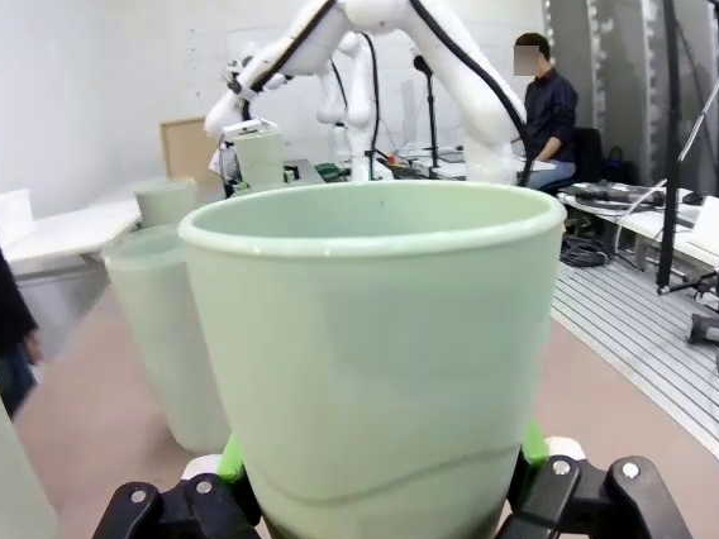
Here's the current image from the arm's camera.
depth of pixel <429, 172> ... 92 inches
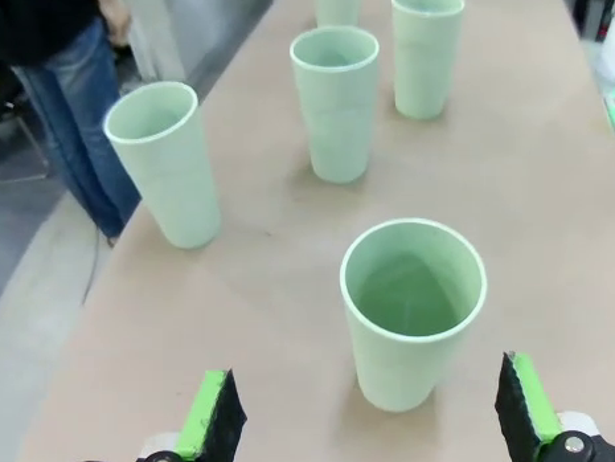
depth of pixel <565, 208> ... 20 inches
